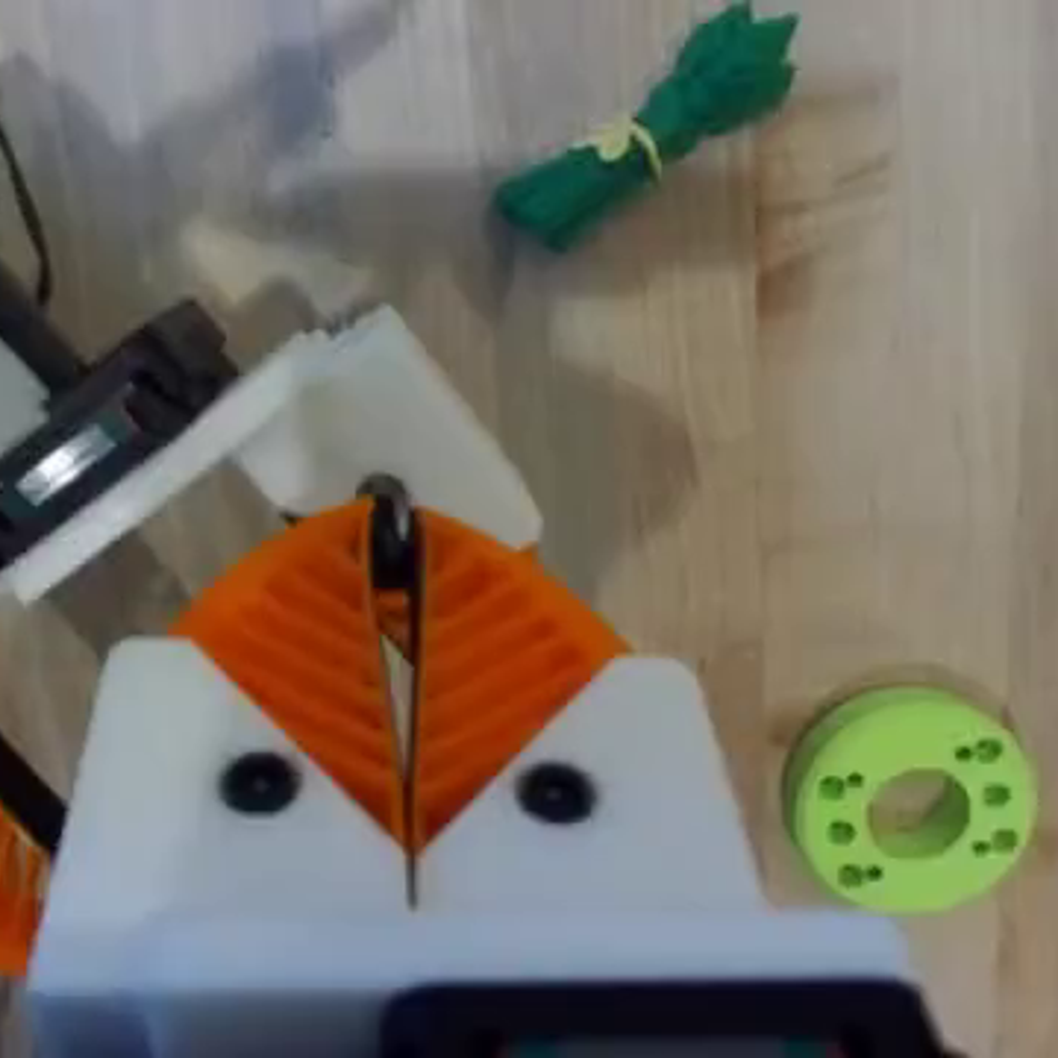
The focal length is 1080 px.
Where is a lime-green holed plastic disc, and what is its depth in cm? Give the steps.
Pixel: (897, 733)
Endpoints: (786, 800), (1035, 800)
Size in pixels = 1035 - 786 = 249 px
Actual size ≈ 9.1 cm
Distance from the camera = focal length × actual size / size in pixels = 1080 × 9.1 / 249 = 39.5 cm
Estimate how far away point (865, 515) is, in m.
0.39
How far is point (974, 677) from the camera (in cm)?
40.5
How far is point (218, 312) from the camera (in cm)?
37.7
